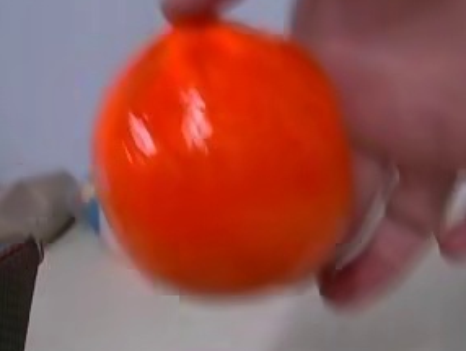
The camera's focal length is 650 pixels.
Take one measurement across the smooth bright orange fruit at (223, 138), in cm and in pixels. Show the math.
Real size ≈ 6.0 cm
Edge pixels: (223, 18), (223, 296)
Size in the image = 296 - 18 = 278 px
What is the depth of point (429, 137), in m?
0.145
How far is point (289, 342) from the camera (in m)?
0.373
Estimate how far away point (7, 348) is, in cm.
8.5
